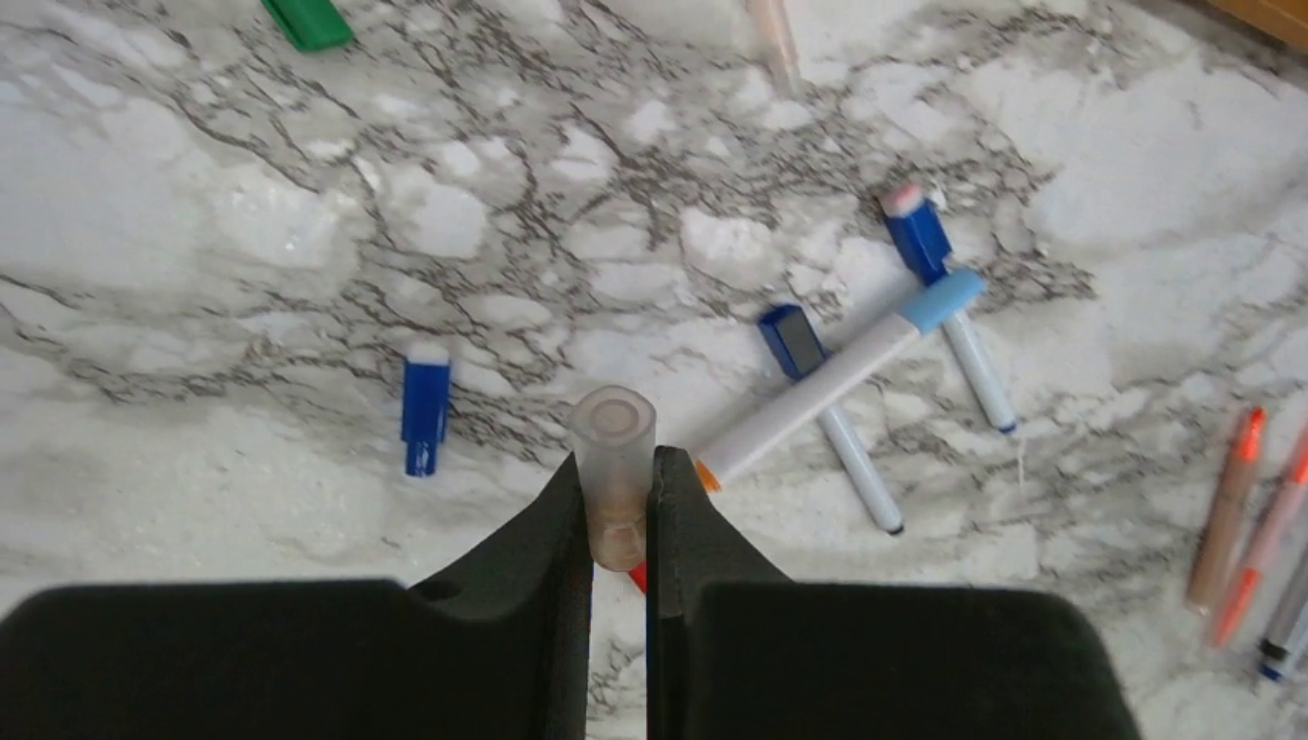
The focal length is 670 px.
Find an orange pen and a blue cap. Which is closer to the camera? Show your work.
Orange pen: pixel (1260, 555), depth ~ 33.7 cm
Blue cap: pixel (424, 392), depth ~ 19.0 cm
Compare the depths: 19.0 < 33.7
Closer to the camera: blue cap
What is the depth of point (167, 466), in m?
0.18
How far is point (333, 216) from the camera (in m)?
0.18
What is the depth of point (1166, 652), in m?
0.34
